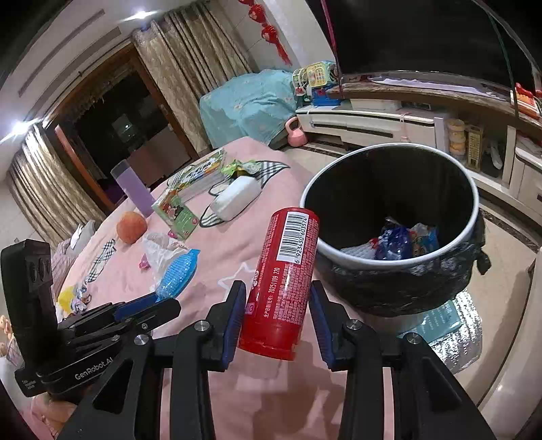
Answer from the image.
| the blue wrapper at x=178, y=274-to-TV stand at x=390, y=118 depth gap | 0.65 m |
| nearer to lens (the red can at x=283, y=281 / the point at x=115, y=280) | The red can at x=283, y=281 |
| distance from the point at x=444, y=278 to the blue wrapper at x=178, y=274 | 0.21 m |
| closest to lens, the point at x=429, y=195 or the point at x=307, y=287 | The point at x=307, y=287 |
| the point at x=227, y=353 distance from lens | 0.07 m |
| the red can at x=283, y=281 distance from the point at x=429, y=195 | 0.25 m |
| camera depth of the point at x=444, y=278 | 0.11 m |
| dist the point at x=227, y=353 to the TV stand at x=390, y=118 | 1.13 m |
